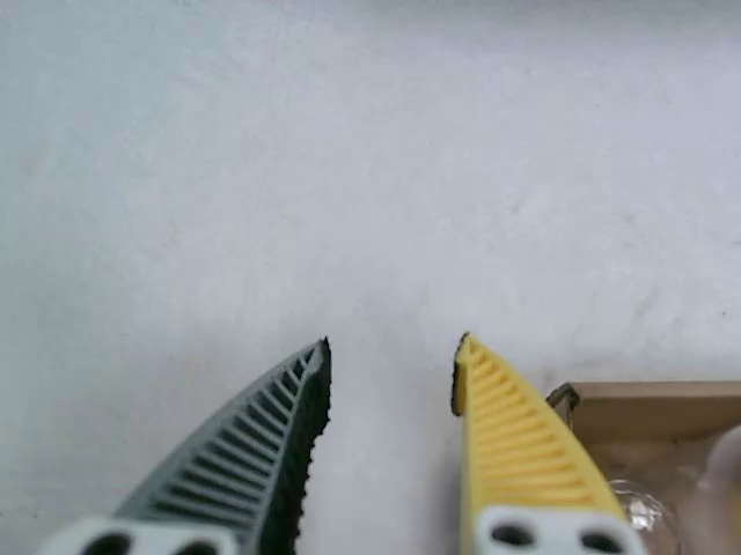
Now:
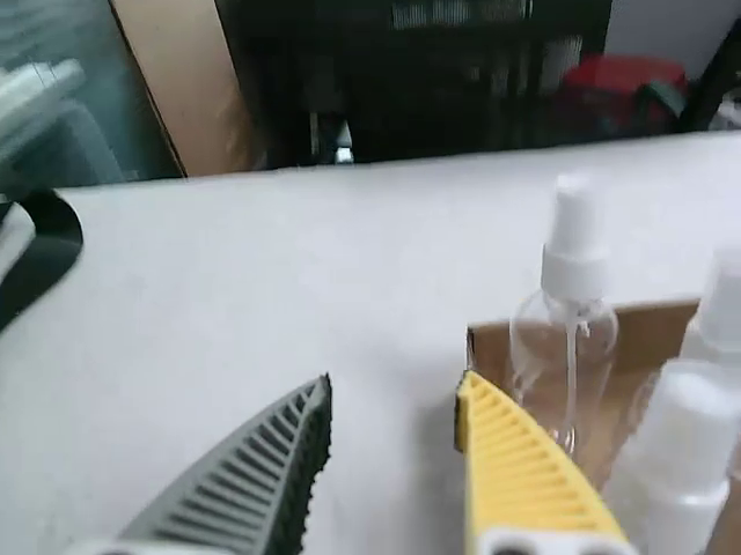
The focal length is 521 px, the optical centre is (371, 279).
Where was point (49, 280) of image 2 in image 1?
out of view
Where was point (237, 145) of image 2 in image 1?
out of view
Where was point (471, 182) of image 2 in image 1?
[545, 75]
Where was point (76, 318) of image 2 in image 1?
out of view
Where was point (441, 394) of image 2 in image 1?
hidden
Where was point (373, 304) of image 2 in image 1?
[387, 269]
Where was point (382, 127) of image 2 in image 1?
out of view
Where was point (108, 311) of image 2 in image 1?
out of view
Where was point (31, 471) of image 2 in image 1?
out of view
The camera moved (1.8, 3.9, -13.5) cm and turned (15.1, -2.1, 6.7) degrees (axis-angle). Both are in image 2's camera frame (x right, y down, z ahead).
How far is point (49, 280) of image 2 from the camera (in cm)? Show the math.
Match in image 1: out of view, so can't triangulate
Depth ≈ 43.1 cm
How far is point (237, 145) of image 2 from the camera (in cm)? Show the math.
Match in image 1: out of view, so can't triangulate
Depth ≈ 142.7 cm
